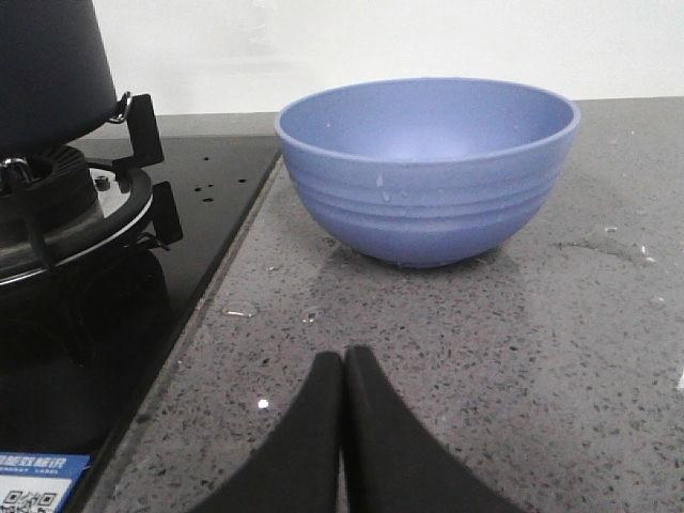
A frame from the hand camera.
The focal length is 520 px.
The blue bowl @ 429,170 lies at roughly 20 centimetres from the camera.
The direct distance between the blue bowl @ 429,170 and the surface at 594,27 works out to 45 centimetres.
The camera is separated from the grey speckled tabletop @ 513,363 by 21 centimetres.
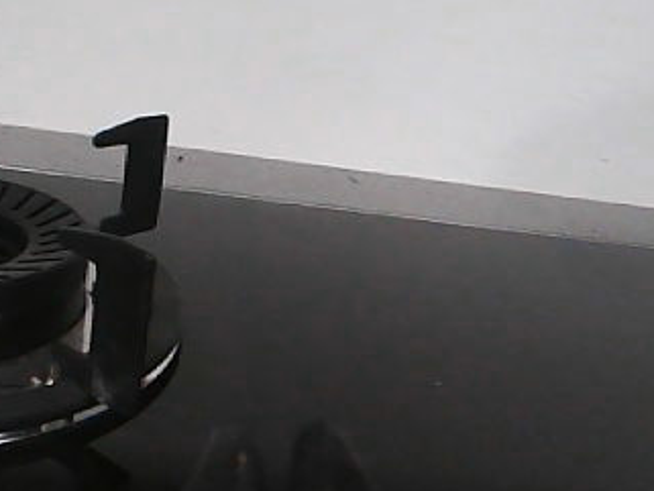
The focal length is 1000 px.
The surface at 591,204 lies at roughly 63 centimetres from the camera.
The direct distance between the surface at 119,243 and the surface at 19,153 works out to 30 centimetres.
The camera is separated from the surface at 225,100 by 59 centimetres.
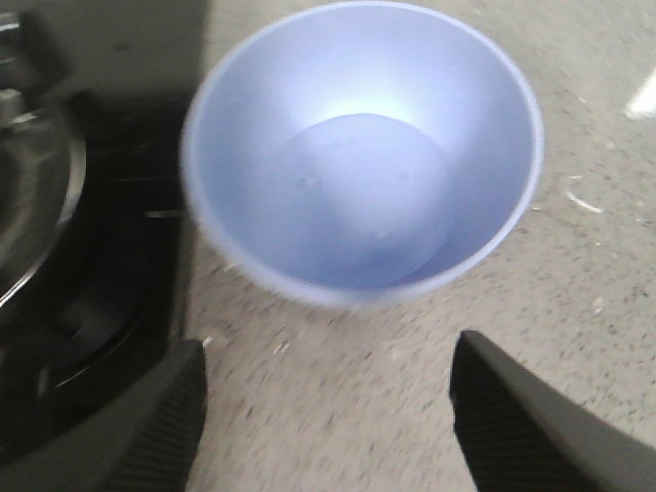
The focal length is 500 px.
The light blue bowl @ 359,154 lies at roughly 29 centimetres from the camera.
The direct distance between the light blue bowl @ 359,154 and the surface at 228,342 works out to 13 centimetres.
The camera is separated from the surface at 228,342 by 25 centimetres.
